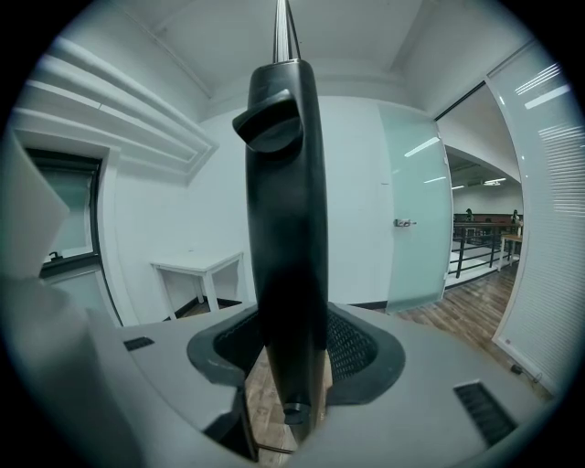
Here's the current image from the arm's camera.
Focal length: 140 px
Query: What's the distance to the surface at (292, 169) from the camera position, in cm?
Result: 6.7 cm
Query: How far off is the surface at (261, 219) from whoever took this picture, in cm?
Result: 7.6 cm
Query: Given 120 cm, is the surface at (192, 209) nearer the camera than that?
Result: nope
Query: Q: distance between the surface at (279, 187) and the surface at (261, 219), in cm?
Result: 2.0 cm
